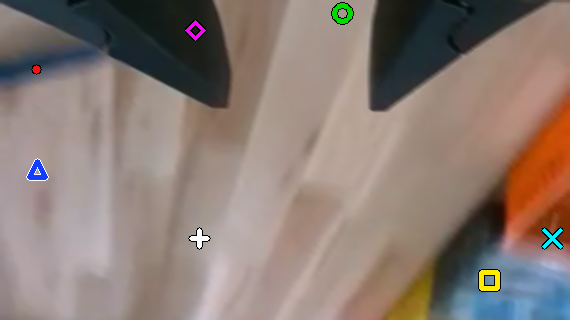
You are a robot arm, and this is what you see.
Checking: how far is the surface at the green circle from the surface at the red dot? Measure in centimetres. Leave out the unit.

17.9

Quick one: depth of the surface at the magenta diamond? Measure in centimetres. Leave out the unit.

8.9

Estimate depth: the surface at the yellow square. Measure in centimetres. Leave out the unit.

32.6

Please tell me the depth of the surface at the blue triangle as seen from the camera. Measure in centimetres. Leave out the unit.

34.1

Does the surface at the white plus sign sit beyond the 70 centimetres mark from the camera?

no

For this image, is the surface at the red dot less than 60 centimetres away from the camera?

yes

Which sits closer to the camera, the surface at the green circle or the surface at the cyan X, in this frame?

surface at the green circle

